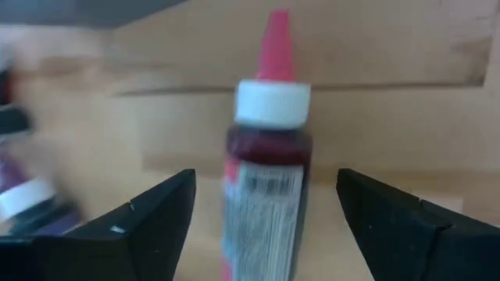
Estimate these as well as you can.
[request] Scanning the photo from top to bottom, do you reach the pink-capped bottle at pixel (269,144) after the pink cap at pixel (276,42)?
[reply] yes
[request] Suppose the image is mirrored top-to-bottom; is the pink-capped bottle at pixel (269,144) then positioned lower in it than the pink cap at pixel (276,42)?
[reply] no
